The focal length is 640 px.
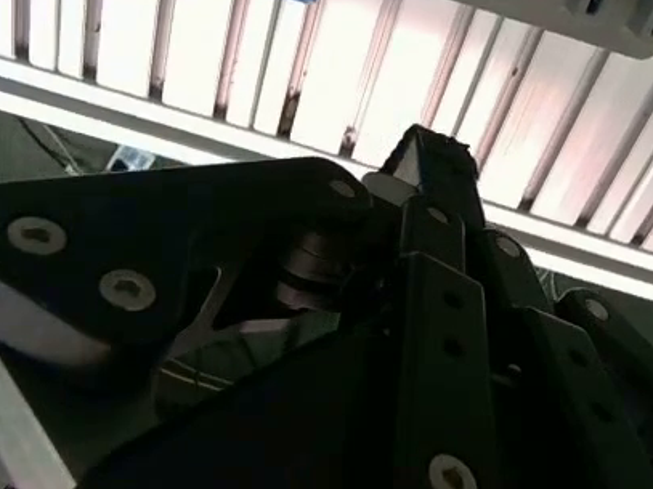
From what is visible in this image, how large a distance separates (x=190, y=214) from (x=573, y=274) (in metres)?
0.381

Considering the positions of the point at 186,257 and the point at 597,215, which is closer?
the point at 186,257

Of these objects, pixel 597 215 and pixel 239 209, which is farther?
pixel 597 215

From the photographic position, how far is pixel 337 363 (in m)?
0.083

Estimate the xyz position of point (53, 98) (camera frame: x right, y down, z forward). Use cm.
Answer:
(-16.7, -9.1, 40.4)

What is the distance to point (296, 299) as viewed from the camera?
11.1 centimetres

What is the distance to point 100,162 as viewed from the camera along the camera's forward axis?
1.427 metres

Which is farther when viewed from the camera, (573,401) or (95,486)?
(573,401)

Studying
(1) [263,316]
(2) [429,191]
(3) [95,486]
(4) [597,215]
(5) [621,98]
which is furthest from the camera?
(4) [597,215]

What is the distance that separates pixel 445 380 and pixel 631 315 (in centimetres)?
157.6

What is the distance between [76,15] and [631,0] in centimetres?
30.6

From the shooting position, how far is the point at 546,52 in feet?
1.120

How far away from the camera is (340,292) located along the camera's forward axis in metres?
0.113

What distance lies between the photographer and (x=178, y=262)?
0.083m

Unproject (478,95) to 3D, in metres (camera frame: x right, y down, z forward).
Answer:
(0.089, -0.087, 0.362)

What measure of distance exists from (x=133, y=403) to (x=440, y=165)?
0.096 meters

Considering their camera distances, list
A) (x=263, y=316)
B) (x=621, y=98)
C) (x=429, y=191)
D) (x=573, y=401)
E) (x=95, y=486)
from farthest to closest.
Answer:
(x=621, y=98) → (x=429, y=191) → (x=263, y=316) → (x=573, y=401) → (x=95, y=486)

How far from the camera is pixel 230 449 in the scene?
66 millimetres

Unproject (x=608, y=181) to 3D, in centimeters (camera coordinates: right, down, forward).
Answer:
(17.7, -3.9, 38.3)

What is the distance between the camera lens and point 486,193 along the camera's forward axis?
0.398m

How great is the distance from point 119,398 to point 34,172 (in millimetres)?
1534

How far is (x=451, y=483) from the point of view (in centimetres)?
6.5

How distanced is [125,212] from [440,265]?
47mm
